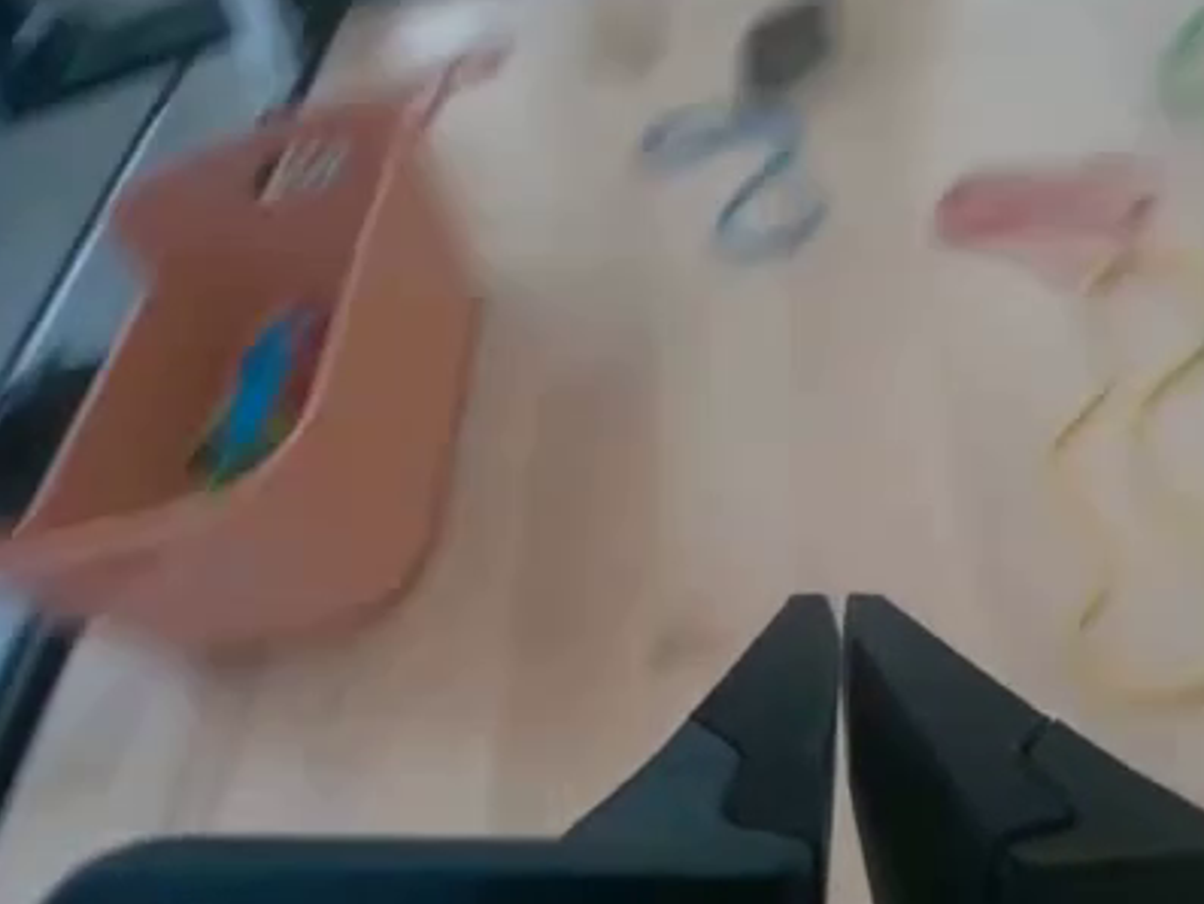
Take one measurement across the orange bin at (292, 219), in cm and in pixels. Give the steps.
Real span ≈ 19.4 cm
Opposite edges: (124, 623), (423, 130)
Span in pixels = √((423 − 124)² + (623 − 130)²) = 577 px
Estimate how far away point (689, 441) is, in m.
0.326
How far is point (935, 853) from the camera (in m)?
0.076
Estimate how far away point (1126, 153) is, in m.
0.345
